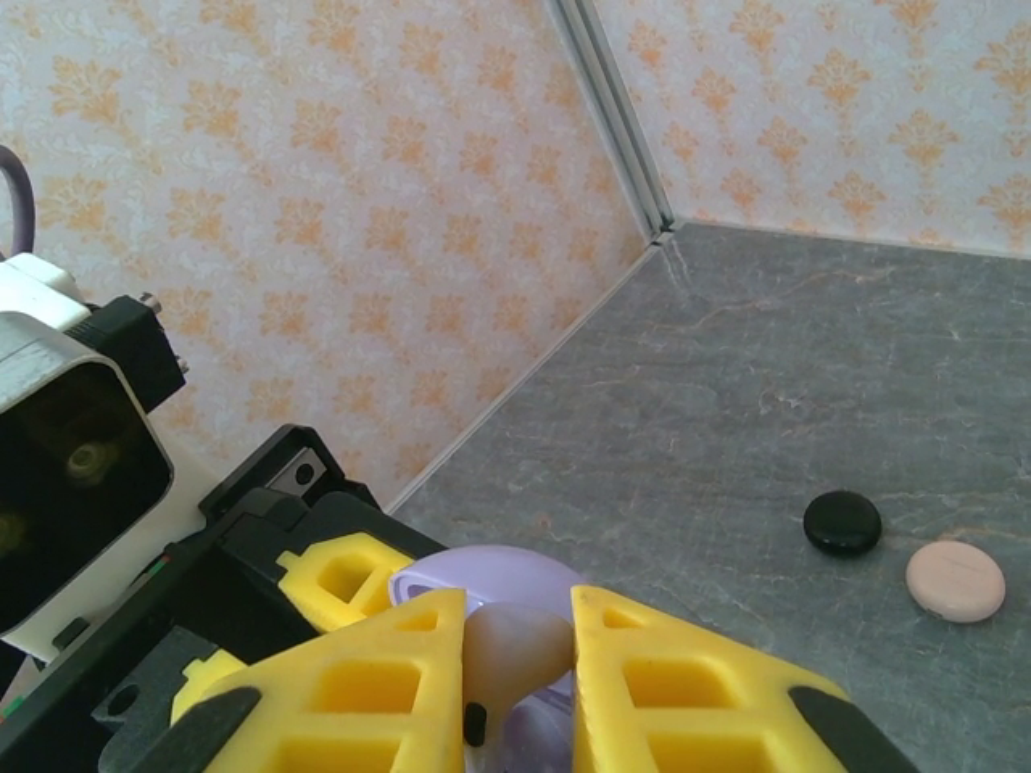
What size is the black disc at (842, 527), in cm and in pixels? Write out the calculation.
Real size ≈ 4.7 cm
Edge pixels: (842, 490), (842, 556)
Size in the image = 556 − 490 = 66 px
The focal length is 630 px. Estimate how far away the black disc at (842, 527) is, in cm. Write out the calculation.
Distance = focal length × real size ÷ size in the image = 630 × 4.7 ÷ 66 = 44.9 cm
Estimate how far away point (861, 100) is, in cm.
57.5
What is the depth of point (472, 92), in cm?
70.5
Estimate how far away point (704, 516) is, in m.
0.508
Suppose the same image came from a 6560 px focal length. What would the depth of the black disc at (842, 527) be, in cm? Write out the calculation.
Distance = focal length × real size ÷ size in the image = 6560 × 4.7 ÷ 66 = 467.2 cm
